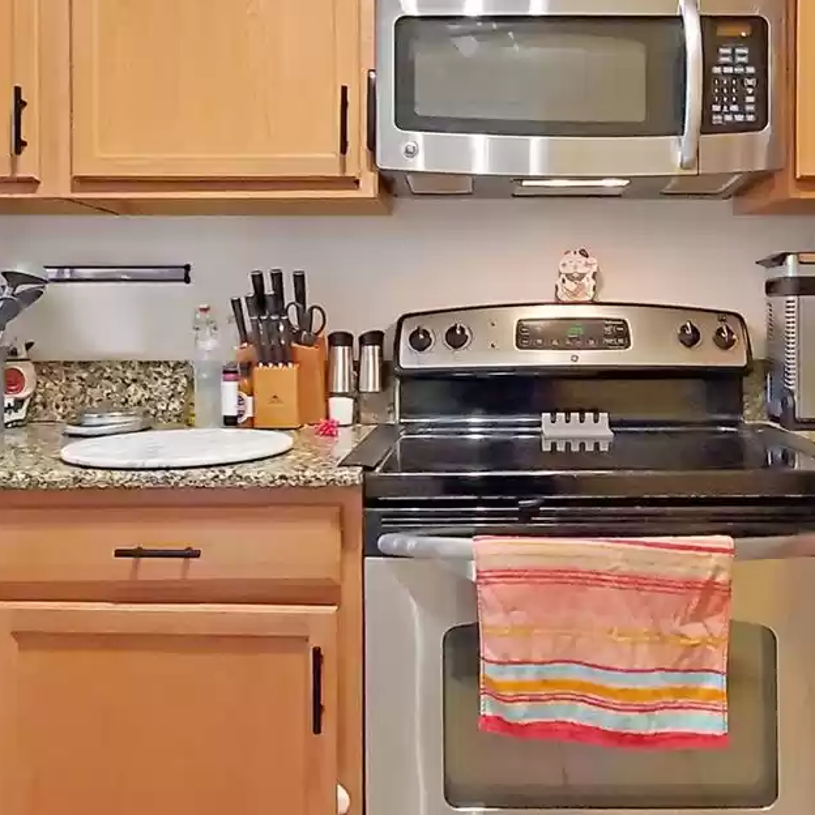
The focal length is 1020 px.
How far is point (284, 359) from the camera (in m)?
2.01
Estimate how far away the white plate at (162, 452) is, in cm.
168.0
